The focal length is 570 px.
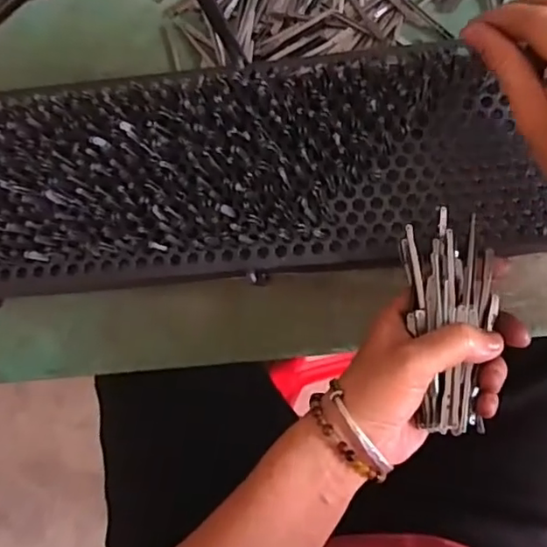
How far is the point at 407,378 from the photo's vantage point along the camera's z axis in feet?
0.994

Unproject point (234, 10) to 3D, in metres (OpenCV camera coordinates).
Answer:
(-0.031, -0.216, 0.456)

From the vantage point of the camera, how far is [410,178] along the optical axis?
0.362 metres

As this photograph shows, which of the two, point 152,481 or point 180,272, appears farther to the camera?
point 152,481

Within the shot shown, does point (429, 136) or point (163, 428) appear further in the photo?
point (163, 428)

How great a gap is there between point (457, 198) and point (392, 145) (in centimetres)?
5.4

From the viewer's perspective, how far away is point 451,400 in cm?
31.8

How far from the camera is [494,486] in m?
0.431

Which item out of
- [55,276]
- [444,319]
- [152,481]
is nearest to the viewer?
[444,319]

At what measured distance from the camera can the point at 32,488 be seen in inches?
44.50

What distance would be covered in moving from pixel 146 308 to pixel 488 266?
26.0cm

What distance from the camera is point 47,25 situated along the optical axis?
480 mm

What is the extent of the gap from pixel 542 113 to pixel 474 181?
0.298ft

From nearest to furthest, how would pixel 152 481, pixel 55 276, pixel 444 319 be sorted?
pixel 444 319 < pixel 55 276 < pixel 152 481

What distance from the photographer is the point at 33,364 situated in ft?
1.537

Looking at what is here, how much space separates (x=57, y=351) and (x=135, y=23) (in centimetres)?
27.7

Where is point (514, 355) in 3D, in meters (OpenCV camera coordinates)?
(0.191, 0.064, 0.444)

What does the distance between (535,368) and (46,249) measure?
36.8 centimetres

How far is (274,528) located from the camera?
0.322 meters

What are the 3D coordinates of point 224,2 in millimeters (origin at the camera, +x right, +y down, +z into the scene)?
(-39, -223, 458)

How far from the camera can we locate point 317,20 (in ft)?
1.428

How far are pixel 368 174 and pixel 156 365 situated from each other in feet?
0.719

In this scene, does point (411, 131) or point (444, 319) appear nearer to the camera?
point (444, 319)
